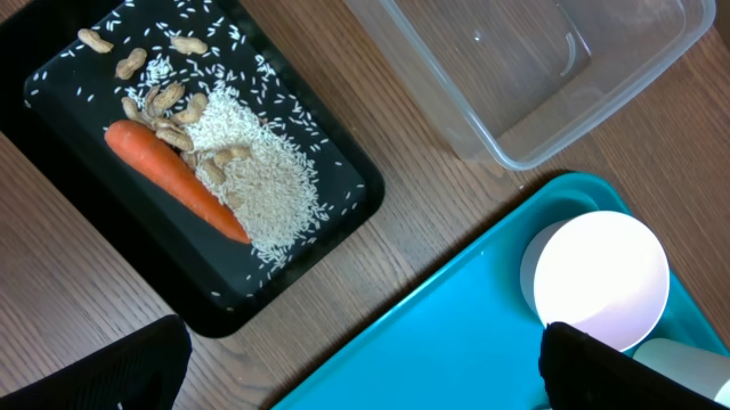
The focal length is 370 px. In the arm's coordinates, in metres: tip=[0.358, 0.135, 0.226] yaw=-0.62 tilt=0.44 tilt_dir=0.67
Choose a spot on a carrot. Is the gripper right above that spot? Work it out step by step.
Carrot: pixel (143, 152)
Where the gripper would land: (331, 235)
Offset right in the image ≈ -0.144 m
Offset up in the image ≈ 0.066 m
Image right, in the arm's axes = (cos(yaw), sin(yaw)) = (cos(-0.62), sin(-0.62)) = (0.814, -0.581)
Image up, in the arm's axes = (-sin(yaw), cos(yaw)) = (0.581, 0.814)
Move = offset right × image right + offset up × image up = -0.144 × (0.814, -0.581) + 0.066 × (0.581, 0.814) = (-0.079, 0.137) m
Target = tip + move = (0.358, 0.135) + (-0.079, 0.137) = (0.279, 0.272) m
Distance to move = √((-0.079)² + 0.137²) = 0.158 m
Lined up (within 0.02 m)? 0.158 ≥ 0.02, so no
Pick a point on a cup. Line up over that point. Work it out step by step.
Cup: pixel (594, 268)
Where the gripper would land: (331, 235)
Offset right in the image ≈ 0.236 m
Offset up in the image ≈ -0.028 m
Image right, in the arm's axes = (cos(yaw), sin(yaw)) = (cos(-0.62), sin(-0.62)) = (0.814, -0.581)
Image up, in the arm's axes = (-sin(yaw), cos(yaw)) = (0.581, 0.814)
Move = offset right × image right + offset up × image up = 0.236 × (0.814, -0.581) + (-0.028) × (0.581, 0.814) = (0.176, -0.160) m
Target = tip + move = (0.358, 0.135) + (0.176, -0.160) = (0.534, -0.025) m
Distance to move = √(0.176² + (-0.160)²) = 0.238 m
Lined up already (within 0.02 m)? 0.238 ≥ 0.02, so no
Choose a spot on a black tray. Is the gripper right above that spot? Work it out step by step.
Black tray: pixel (130, 220)
Where the gripper would land: (331, 235)
Offset right in the image ≈ -0.165 m
Offset up in the image ≈ 0.012 m
Image right, in the arm's axes = (cos(yaw), sin(yaw)) = (cos(-0.62), sin(-0.62)) = (0.814, -0.581)
Image up, in the arm's axes = (-sin(yaw), cos(yaw)) = (0.581, 0.814)
Move = offset right × image right + offset up × image up = -0.165 × (0.814, -0.581) + 0.012 × (0.581, 0.814) = (-0.127, 0.106) m
Target = tip + move = (0.358, 0.135) + (-0.127, 0.106) = (0.231, 0.241) m
Distance to move = √((-0.127)² + 0.106²) = 0.165 m
Lined up (within 0.02 m)? 0.165 ≥ 0.02, so no
